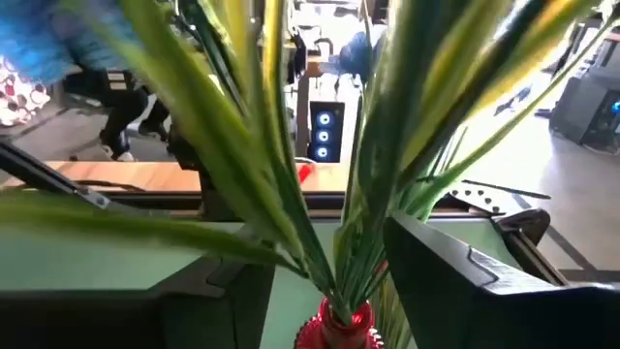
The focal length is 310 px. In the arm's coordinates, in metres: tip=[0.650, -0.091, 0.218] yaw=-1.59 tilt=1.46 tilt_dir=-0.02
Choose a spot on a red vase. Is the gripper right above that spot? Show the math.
Red vase: pixel (347, 335)
Where the gripper would land: (333, 268)
Offset right in the image: about 0.015 m
Offset up in the image: about 0.017 m (as if seen from straight overhead; perspective puts the point's pixel below the landing spot)
Image right, in the arm's axes = (cos(yaw), sin(yaw)) = (cos(-1.59), sin(-1.59)) = (-0.019, -1.000)
Image up, in the arm's axes = (-sin(yaw), cos(yaw)) = (1.000, -0.019)
Move = offset right * image right + offset up * image up = 0.015 * (-0.019, -1.000) + 0.017 * (1.000, -0.019) = (0.017, -0.015) m
Goal = tip + move = (0.650, -0.091) + (0.017, -0.015) = (0.667, -0.106) m
Distance to move = sqrt(0.017^2 + (-0.015)^2) = 0.023 m
Lined up (within 0.02 m)? 0.023 >= 0.02, so no
